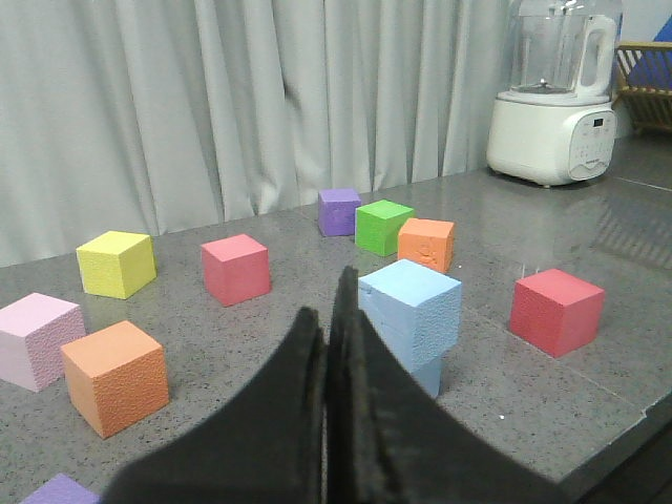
* **distance from the purple pebbled cube located at column 337, row 204 to the smoother block located at column 116, row 364 (mm):** 441
* **the blue block located at column 410, row 301 observed depth (mm):** 384
* **the smoother block located at column 116, row 364 span across (mm):** 84
* **point-to-point distance the large red cube located at column 557, row 309–the blue block located at column 410, row 301 (mm):** 196
